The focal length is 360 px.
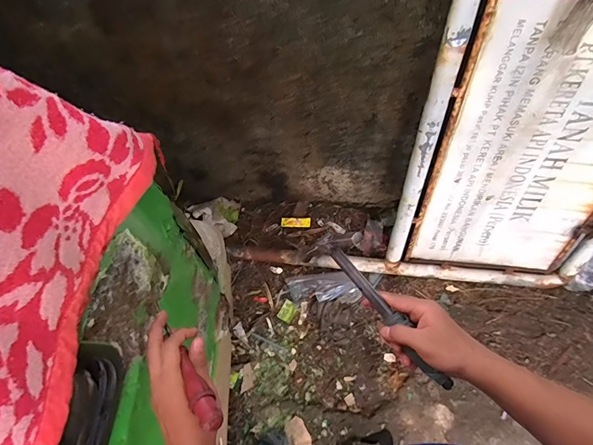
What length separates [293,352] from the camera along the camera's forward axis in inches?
53.42

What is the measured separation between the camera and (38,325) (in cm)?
33.2

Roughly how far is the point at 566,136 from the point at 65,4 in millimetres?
1346

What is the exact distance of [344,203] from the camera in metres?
1.530

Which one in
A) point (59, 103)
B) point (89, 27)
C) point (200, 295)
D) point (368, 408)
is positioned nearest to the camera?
point (59, 103)

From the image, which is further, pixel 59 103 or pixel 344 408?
pixel 344 408

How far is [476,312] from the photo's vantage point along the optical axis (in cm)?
134.2

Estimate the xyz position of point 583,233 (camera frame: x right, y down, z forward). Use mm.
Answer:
(931, 35, 1172)

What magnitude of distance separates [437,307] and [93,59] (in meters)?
1.124

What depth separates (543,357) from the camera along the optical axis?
125.3 centimetres

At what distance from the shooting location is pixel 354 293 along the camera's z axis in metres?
1.410

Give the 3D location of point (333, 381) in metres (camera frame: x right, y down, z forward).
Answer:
(0.134, 0.571, 1.299)

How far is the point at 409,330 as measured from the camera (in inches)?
16.62

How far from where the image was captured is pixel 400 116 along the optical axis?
1117mm

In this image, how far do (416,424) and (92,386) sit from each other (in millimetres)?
1108

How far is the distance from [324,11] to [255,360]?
1.155 m

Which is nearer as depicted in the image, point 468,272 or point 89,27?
point 89,27

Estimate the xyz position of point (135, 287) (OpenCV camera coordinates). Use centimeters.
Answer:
(-21.1, 8.5, 47.2)

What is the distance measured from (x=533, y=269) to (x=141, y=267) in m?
1.355

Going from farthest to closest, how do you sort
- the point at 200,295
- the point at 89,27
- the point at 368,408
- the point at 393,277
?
the point at 393,277
the point at 368,408
the point at 89,27
the point at 200,295

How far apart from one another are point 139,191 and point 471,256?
48.30 inches

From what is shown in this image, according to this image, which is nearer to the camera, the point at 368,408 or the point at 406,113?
the point at 406,113

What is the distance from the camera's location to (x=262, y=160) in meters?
1.377
